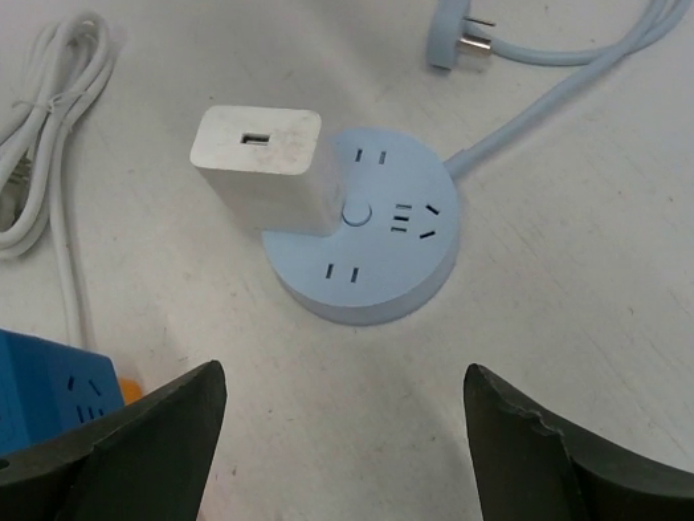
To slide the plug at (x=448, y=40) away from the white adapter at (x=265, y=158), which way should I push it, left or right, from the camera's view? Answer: Right.
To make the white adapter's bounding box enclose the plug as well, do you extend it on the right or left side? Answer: Right.
